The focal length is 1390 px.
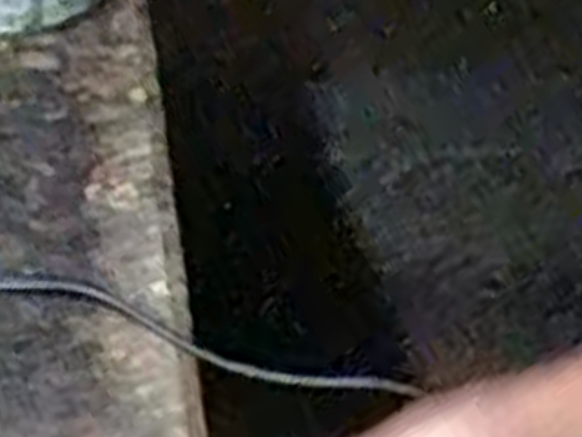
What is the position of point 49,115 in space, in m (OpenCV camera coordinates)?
(-0.093, -0.040, 0.531)

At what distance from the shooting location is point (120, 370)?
43.7cm

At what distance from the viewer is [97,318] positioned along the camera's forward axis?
0.45 meters

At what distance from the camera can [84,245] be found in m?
0.48

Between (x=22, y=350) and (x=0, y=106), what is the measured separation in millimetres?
130

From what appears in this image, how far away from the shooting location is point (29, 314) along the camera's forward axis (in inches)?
17.72

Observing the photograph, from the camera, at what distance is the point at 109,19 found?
594 millimetres

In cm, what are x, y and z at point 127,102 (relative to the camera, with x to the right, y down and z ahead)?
(-6.4, -4.6, 54.3)

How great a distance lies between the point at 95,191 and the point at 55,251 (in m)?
0.04

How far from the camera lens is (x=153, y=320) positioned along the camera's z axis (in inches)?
18.02

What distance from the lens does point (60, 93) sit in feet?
1.78

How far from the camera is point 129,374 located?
437mm

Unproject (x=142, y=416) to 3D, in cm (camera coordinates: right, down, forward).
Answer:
(-4.6, 6.1, 42.6)

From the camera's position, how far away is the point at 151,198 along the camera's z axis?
502 millimetres
